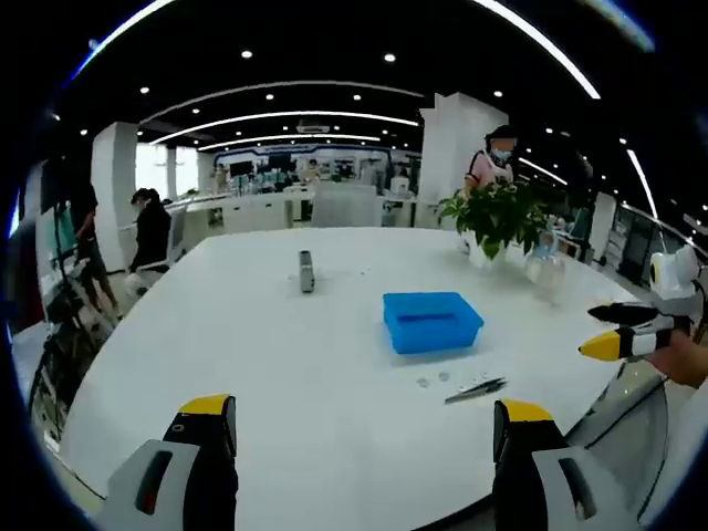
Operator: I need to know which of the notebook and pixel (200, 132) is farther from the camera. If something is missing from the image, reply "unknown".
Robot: unknown
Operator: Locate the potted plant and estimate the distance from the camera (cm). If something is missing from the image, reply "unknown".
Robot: (495, 218), 59.7 centimetres
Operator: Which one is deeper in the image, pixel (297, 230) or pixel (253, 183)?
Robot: pixel (253, 183)
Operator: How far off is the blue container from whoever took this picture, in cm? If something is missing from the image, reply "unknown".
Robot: 46.3
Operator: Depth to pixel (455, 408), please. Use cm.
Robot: 27.8
